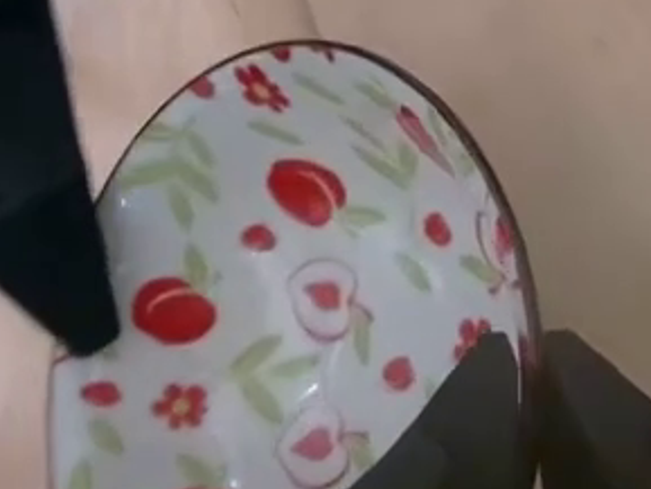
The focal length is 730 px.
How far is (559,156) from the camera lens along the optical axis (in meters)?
0.193

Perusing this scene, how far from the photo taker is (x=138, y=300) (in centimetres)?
16.6

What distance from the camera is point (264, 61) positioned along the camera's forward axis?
0.146 metres

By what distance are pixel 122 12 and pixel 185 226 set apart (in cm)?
22.5

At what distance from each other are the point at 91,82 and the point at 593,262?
0.263 m

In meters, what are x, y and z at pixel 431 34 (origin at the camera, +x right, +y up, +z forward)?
(0.034, 0.067, 0.231)

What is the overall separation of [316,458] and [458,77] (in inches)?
4.99

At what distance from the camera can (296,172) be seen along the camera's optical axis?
150 mm

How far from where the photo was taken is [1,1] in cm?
14.3

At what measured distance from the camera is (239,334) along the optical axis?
15.9cm

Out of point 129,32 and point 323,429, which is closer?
point 323,429

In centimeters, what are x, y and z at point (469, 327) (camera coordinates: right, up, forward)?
(2.4, -1.4, 12.1)

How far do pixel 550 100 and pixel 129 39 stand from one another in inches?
8.49

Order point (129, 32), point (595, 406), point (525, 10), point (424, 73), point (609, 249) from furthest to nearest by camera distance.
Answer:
point (129, 32) > point (424, 73) > point (525, 10) > point (609, 249) > point (595, 406)

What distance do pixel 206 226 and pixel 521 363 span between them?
0.090 meters

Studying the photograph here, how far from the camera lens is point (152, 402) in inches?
6.40

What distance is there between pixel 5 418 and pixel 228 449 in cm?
22.5

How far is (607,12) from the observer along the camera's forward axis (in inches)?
7.53

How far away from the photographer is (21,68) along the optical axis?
0.152 m

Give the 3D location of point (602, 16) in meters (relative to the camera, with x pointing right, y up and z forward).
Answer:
(0.076, 0.063, 0.192)

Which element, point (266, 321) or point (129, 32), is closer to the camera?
point (266, 321)

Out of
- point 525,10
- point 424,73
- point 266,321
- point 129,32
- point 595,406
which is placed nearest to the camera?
point 595,406

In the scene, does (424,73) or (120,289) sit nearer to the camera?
(120,289)
